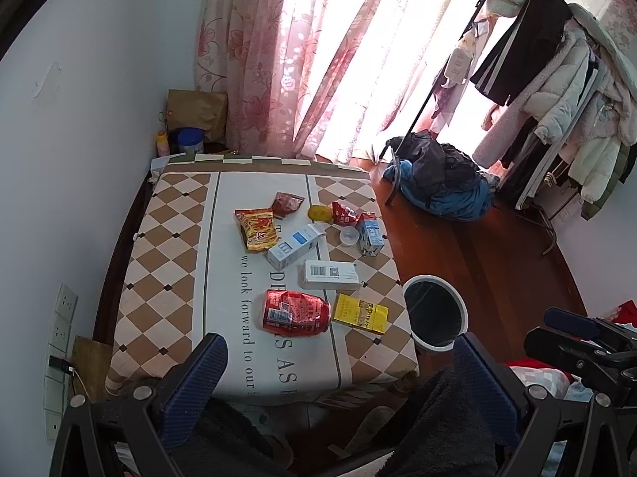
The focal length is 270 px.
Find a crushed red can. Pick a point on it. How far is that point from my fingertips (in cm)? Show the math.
Where the fingertips would meet: pixel (338, 326), depth ≈ 13.1 cm
Crushed red can: pixel (295, 312), depth ≈ 42.0 cm
Ahead = object depth - fingertip depth = 42.0 - 13.1 = 28.9 cm
Right of the fingertips ≈ -6.9 cm
Down from the fingertips ≈ 5.6 cm
Straight-line distance = √(ahead² + right² + down²) = √(28.9² + (-6.9)² + 5.6²) = 30.2 cm
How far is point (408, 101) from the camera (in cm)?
119.8
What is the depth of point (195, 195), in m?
0.554
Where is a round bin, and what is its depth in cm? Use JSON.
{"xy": [434, 311], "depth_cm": 90.1}
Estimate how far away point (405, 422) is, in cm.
52.1
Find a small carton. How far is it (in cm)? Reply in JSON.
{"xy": [370, 233], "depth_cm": 56.2}
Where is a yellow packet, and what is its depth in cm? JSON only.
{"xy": [360, 312], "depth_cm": 49.6}
